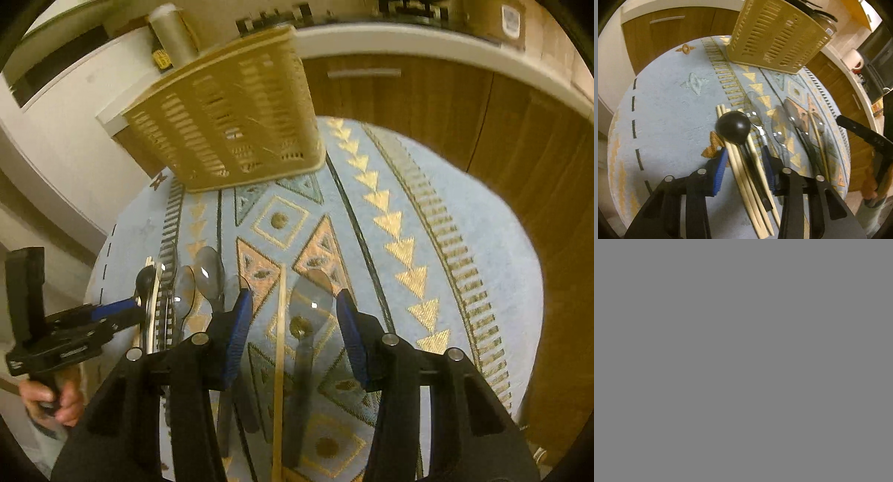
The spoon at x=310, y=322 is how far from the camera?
6.5 in

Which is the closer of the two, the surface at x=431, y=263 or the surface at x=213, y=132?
the surface at x=431, y=263

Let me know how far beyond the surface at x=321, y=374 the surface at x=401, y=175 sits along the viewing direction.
2.4 in

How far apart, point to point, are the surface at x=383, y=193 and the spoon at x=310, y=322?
5.3 in

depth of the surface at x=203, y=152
8.4 in

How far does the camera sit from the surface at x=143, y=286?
8.3 in

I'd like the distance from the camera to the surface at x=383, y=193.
7.9 in

